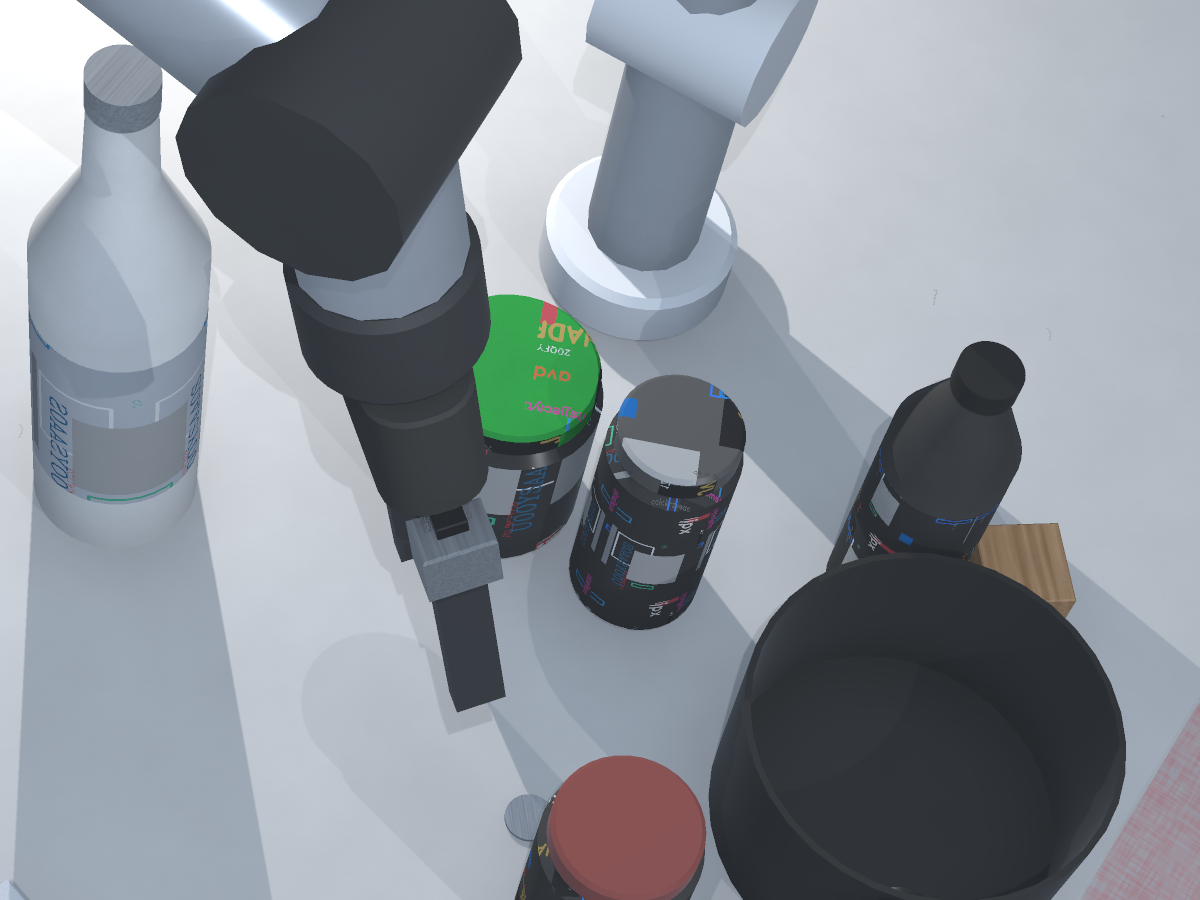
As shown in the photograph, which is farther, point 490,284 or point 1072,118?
point 1072,118

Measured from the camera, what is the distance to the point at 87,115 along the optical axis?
3.576ft

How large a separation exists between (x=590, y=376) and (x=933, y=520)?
6.56 inches

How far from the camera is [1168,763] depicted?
2.20 m

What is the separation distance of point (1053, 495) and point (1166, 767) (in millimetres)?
842

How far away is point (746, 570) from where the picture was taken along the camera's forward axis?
4.467 ft

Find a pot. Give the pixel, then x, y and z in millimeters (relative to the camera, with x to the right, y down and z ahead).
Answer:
[916,741], at (148, 136, 1323)

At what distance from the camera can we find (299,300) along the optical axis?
0.87 metres

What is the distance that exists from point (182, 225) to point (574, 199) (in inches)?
12.13

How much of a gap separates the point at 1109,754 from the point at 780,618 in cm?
15.7

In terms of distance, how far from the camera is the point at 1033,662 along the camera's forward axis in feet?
4.25

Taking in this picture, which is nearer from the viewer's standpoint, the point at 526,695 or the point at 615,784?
the point at 615,784

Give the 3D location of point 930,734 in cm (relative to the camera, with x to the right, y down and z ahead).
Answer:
(15.5, 13.3, 132.6)

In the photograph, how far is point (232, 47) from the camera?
0.79m

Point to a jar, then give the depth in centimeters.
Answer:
[617,836], 116.3 centimeters

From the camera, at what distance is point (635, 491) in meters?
1.24

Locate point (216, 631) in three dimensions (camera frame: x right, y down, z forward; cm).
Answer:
(-17.6, 8.3, 130.1)

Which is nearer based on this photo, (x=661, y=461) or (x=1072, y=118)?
(x=661, y=461)

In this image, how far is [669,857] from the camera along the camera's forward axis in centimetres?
116.2
